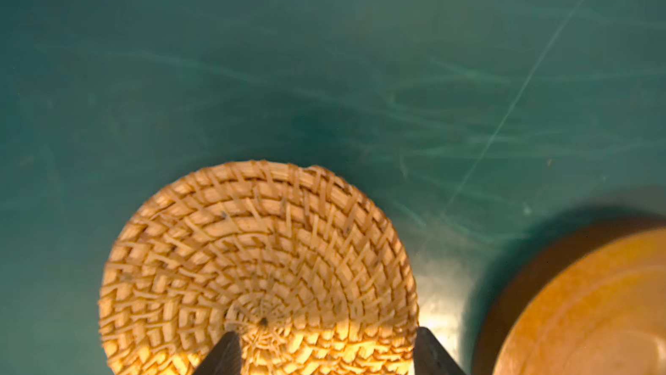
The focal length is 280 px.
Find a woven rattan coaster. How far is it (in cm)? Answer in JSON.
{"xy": [259, 249], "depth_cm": 8.1}
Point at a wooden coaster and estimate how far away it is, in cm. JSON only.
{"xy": [624, 335], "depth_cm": 9.7}
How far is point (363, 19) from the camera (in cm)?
8.1
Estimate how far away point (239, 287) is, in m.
0.084
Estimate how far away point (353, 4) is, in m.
0.081
